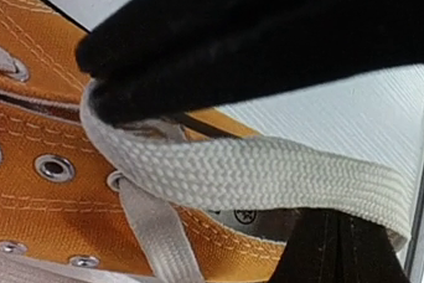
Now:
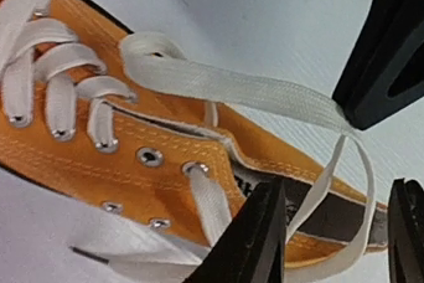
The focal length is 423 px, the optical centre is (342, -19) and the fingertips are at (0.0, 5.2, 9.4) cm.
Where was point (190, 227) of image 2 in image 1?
[128, 261]
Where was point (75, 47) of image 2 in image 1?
out of view
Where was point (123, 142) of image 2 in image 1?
[9, 148]
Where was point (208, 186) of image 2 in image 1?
[149, 203]
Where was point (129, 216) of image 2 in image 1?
[39, 256]
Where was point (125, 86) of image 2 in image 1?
[7, 53]
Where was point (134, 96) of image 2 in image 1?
[22, 68]
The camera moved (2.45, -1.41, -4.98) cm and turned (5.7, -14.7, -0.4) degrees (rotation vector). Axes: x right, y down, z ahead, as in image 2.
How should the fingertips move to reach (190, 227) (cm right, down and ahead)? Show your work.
Same point in image 1: (128, 261)
Lens distortion: significant, but it mostly cancels in the depth
Corrected for the turn = (128, 261) rotated by (-5.7, 14.7, 0.4) degrees = (239, 295)
Disparity in y = 295 - 227 = 68 px
Pixels from centre = 295 - (-19) = 314 px
Depth = (focal length * move down - pixels from centre * move ahead) / disparity = (423 * (-1.41) - 314 * (-4.98)) / 68 = (-596.43 - (-1563.72)) / 68 = 967.29 / 68 = 14.2 cm
Right of the camera ≈ -6.1 cm
Down from the camera ≈ 9.9 cm
Offset = (right, down, depth) - fingertips = (-6.1, 9.9, 14.2) - (0.0, 5.2, 9.4) = (-6.1, 4.7, 4.8) cm
Between the fingers? no
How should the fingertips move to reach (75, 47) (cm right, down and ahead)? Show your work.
Same point in image 1: out of view, so can't triangulate
Depth ≈ 13.4 cm
Right of the camera ≈ -9.9 cm
Down from the camera ≈ 2.5 cm
Offset = (right, down, depth) - fingertips = (-9.9, 2.5, 13.4) - (0.0, 5.2, 9.4) = (-9.9, -2.7, 4.0) cm
Between the fingers? no
